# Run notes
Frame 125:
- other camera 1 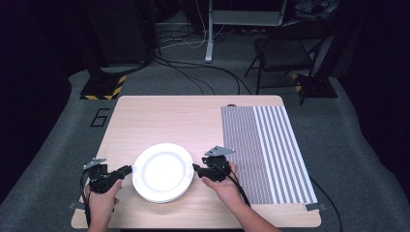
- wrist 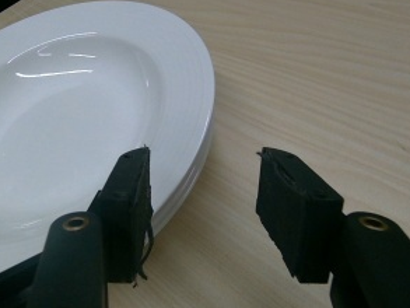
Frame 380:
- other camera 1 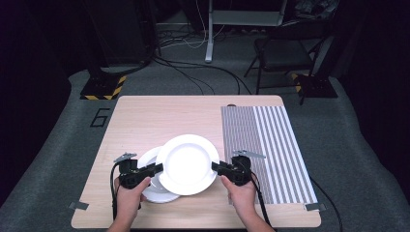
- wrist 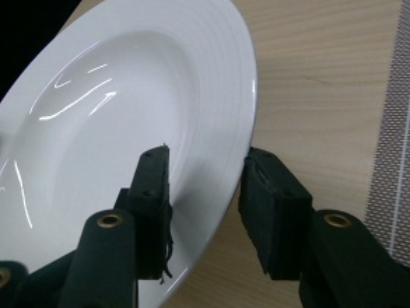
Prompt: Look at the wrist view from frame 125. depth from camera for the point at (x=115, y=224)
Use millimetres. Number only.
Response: 71

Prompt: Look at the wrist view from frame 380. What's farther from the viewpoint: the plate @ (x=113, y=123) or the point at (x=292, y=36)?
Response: point at (x=292, y=36)

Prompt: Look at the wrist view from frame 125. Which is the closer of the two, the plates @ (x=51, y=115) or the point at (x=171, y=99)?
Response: point at (x=171, y=99)

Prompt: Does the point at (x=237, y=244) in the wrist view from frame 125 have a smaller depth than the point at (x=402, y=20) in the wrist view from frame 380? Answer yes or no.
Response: yes

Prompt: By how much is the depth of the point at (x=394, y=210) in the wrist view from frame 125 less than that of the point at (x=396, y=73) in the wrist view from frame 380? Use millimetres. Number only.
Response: 33

